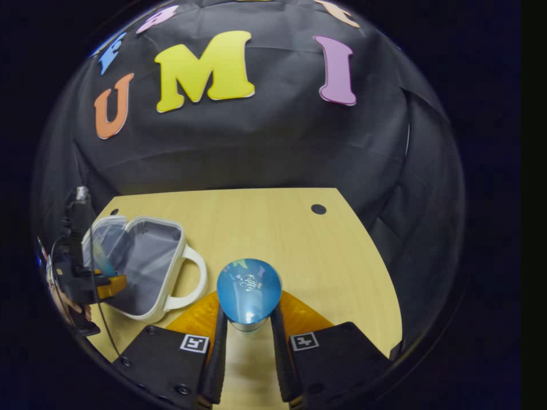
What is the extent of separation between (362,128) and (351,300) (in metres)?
0.656

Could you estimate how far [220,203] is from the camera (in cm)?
61.0

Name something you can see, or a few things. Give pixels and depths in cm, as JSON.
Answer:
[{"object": "bottle", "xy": [248, 287], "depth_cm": 9.2}, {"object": "table", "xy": [281, 239], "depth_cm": 48.3}]

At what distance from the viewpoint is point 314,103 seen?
0.547 m

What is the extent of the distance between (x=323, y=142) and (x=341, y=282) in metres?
0.534

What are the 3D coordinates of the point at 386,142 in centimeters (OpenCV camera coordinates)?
(49.0, -31.0, 64.9)

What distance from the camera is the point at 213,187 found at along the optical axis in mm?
735

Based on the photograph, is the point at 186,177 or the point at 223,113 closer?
the point at 223,113

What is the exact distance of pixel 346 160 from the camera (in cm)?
69.9

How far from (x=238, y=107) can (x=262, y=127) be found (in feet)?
0.373

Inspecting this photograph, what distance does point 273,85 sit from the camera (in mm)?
498

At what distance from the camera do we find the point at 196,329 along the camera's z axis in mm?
71

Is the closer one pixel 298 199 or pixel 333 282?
pixel 333 282

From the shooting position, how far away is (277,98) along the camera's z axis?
20.90 inches

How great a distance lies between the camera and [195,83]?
461 mm

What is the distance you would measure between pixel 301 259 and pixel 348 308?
177mm

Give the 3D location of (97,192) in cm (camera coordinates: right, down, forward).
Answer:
(-91.2, -10.8, 65.3)
